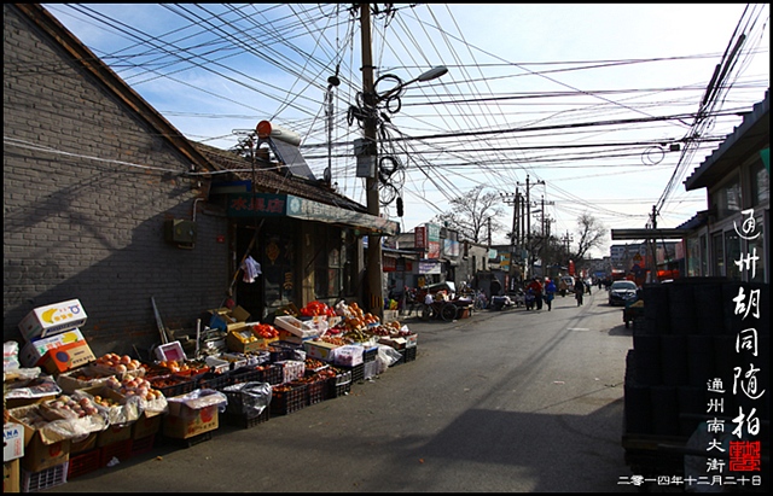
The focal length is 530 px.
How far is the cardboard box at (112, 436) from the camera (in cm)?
580.1
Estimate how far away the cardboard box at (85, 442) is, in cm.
548.0
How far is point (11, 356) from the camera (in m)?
7.043
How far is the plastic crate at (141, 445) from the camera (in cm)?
620.7
